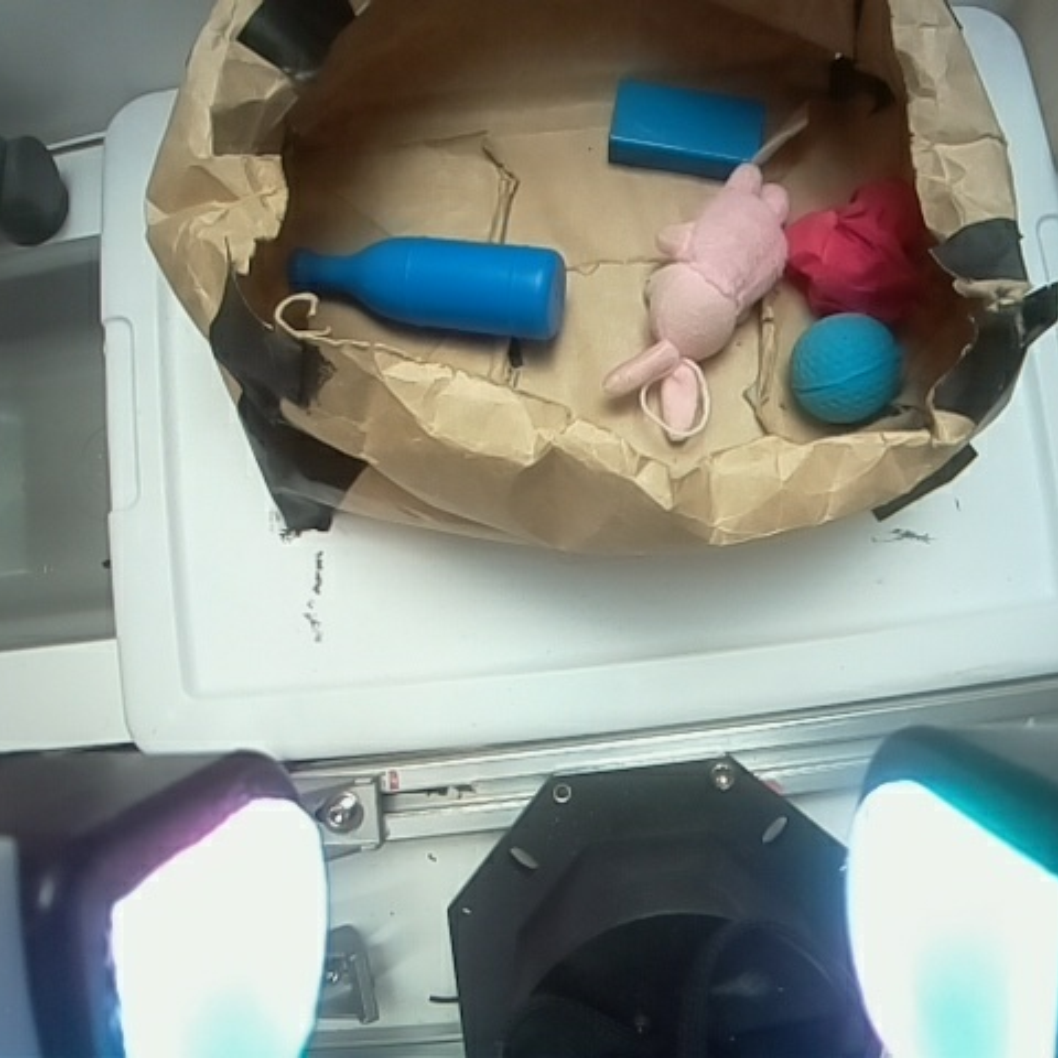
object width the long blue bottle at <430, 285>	3.4 centimetres
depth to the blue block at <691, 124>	29.0 centimetres
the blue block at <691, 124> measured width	3.5 centimetres
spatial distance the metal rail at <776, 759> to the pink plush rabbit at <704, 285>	17.9 centimetres
